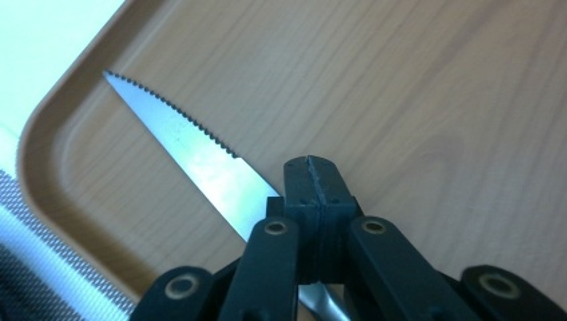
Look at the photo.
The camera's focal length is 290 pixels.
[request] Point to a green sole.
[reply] Not in this picture
